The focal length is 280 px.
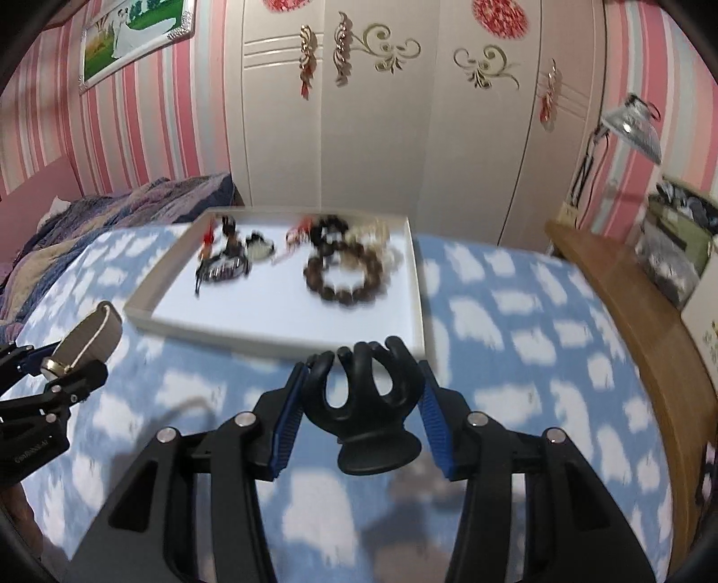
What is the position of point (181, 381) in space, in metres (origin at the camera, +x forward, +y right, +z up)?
(0.218, -0.173, -0.084)

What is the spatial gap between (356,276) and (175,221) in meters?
0.887

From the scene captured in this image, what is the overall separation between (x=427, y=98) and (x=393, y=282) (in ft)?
2.817

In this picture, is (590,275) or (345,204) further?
(345,204)

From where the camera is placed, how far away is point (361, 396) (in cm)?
9.4

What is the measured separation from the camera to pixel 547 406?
0.697 feet

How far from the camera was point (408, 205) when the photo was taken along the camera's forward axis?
3.587 ft

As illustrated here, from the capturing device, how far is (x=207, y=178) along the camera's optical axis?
1.307m

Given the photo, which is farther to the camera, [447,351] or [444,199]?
[444,199]

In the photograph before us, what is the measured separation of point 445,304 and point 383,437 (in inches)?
9.47

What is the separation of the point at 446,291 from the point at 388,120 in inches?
32.73

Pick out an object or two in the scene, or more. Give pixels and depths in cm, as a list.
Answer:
- stand (366,403): 9.4 cm

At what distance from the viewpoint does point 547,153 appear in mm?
841

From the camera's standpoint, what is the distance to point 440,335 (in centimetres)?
28.0

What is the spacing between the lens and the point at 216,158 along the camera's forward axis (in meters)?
1.498

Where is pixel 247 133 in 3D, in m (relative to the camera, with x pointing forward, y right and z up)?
(0.898, -0.444, 0.643)

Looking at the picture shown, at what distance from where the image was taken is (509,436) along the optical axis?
0.065 metres

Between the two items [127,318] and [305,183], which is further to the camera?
[305,183]
